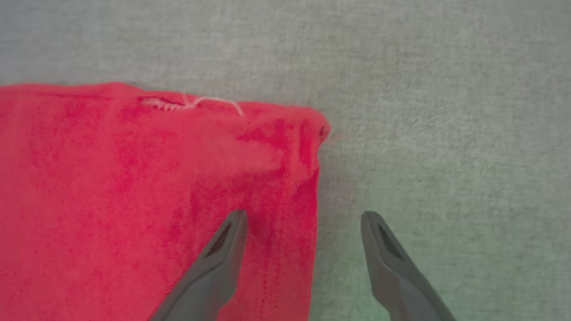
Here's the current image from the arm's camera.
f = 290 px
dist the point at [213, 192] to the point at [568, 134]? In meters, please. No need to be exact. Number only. 0.16
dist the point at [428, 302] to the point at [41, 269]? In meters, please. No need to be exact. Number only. 0.14
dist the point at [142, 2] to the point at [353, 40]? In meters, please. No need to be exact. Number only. 0.11
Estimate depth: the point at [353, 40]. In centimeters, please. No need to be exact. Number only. 14
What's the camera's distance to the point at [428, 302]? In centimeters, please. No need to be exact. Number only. 7
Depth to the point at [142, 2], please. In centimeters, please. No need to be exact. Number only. 15
